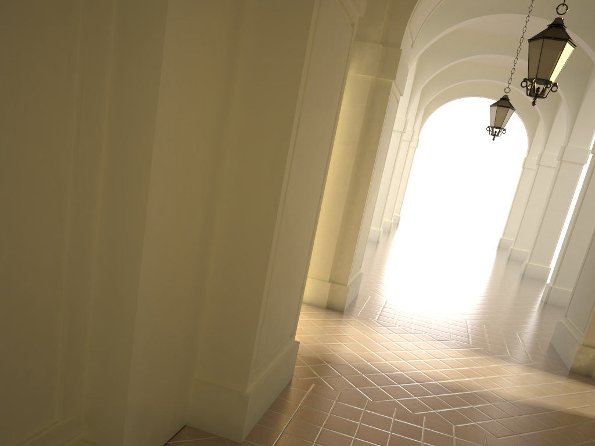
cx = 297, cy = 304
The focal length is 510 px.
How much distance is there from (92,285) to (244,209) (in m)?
1.23

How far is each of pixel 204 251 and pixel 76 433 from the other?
149cm

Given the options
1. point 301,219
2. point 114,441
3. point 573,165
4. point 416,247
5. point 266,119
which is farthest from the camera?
point 416,247

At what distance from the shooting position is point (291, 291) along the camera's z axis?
4.70 m

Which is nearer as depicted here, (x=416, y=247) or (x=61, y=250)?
(x=61, y=250)

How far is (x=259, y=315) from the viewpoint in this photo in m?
3.90

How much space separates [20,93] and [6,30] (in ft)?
0.81

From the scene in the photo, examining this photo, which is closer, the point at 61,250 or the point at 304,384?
the point at 61,250

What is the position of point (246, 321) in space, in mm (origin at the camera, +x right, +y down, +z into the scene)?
(-394, 134, 3943)

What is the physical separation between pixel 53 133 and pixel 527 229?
1946 centimetres

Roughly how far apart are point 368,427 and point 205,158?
2.86 m

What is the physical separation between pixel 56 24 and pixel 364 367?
15.7ft

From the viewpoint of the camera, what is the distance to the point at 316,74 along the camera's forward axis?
373 centimetres

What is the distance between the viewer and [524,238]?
63.2 ft

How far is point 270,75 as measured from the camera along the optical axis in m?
3.48

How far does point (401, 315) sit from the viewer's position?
347 inches

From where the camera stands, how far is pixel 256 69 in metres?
3.49

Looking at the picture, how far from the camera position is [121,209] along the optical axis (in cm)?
289

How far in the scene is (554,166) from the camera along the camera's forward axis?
1843 cm

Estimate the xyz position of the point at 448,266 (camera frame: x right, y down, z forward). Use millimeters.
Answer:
(4439, -1094, 14924)

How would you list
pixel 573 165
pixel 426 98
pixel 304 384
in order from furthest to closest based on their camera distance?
pixel 426 98
pixel 573 165
pixel 304 384

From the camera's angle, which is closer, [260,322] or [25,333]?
[25,333]

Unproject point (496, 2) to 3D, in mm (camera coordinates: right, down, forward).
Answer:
(4424, -6707, 11312)
